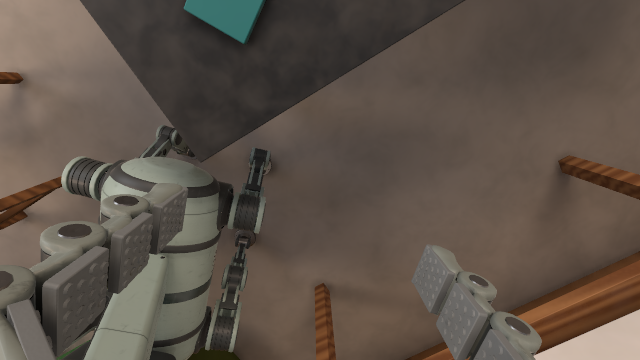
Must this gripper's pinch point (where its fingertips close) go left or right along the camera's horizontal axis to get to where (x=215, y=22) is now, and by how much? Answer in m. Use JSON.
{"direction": "left", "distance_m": 0.130}

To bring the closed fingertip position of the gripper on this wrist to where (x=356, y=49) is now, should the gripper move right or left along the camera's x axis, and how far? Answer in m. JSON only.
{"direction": "right", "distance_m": 0.058}

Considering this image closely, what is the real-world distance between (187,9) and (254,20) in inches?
3.38

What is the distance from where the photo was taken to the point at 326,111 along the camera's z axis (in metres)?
1.18

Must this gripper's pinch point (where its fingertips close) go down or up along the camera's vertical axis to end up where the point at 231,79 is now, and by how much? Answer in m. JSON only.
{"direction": "up", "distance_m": 0.171}

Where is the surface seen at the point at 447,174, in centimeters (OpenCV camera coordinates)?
(54.1, -2.3, 127.8)

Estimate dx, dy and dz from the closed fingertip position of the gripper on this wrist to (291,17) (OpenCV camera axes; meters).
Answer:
(-0.032, -0.247, 0.260)

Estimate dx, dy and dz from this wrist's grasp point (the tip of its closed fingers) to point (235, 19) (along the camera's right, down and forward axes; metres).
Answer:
(-0.104, -0.237, 0.247)

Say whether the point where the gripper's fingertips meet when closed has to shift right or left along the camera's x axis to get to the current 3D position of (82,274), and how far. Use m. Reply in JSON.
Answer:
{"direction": "left", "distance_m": 0.054}

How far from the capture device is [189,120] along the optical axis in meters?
0.45

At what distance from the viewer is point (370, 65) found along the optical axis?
1135mm

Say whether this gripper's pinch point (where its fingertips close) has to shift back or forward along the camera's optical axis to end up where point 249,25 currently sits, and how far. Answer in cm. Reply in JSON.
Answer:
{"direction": "forward", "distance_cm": 24.9}

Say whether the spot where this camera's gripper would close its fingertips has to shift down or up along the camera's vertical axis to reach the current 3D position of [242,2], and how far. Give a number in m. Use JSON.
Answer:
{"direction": "up", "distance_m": 0.256}

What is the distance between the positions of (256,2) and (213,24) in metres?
0.06

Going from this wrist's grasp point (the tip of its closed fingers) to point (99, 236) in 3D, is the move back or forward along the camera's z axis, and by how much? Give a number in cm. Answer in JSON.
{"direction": "back", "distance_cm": 5.9}

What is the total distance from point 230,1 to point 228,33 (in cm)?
3.8

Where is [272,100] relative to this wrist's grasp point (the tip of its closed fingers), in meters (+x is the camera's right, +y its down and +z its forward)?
(-0.063, -0.144, 0.293)

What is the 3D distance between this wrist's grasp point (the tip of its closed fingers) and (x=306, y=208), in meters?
1.16

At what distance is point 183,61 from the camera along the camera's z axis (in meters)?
0.42

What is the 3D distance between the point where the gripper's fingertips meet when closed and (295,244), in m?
1.24
